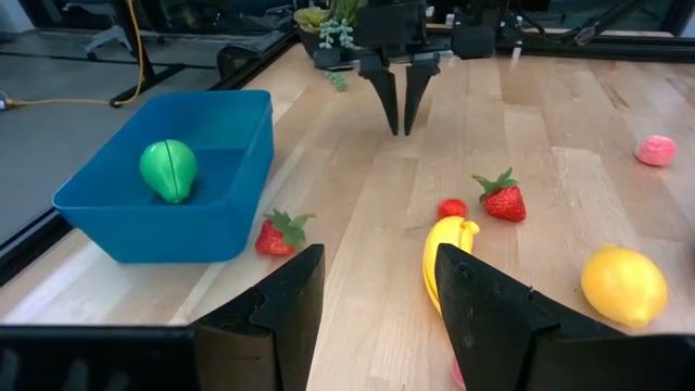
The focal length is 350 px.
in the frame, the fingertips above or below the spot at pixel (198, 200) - below
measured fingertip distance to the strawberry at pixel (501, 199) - 220mm
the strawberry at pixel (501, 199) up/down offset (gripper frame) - down 46mm
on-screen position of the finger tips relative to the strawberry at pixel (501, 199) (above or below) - below
